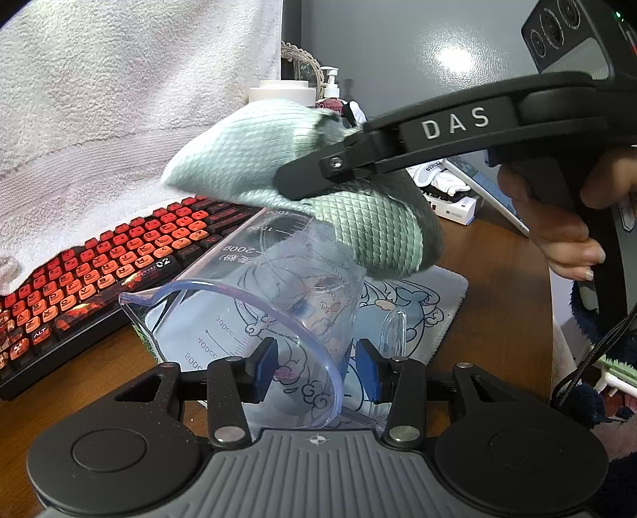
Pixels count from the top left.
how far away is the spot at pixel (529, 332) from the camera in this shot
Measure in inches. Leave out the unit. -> 7.3
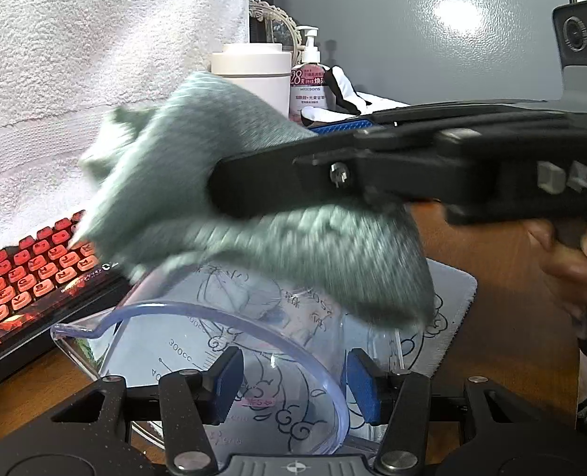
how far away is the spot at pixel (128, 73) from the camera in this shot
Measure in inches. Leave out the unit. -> 11.9
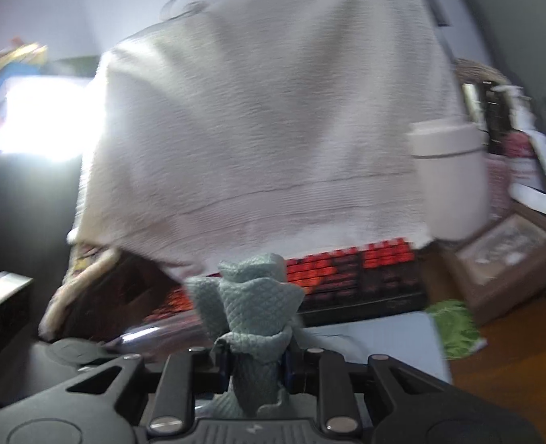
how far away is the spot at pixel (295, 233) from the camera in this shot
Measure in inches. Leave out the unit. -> 16.6
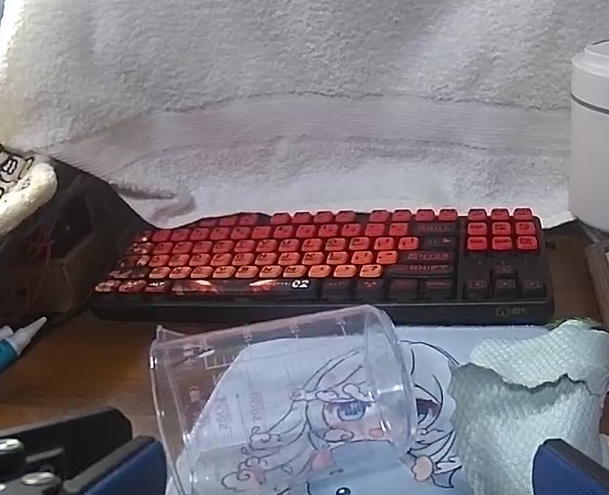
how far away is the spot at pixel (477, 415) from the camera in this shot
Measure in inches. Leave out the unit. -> 10.5
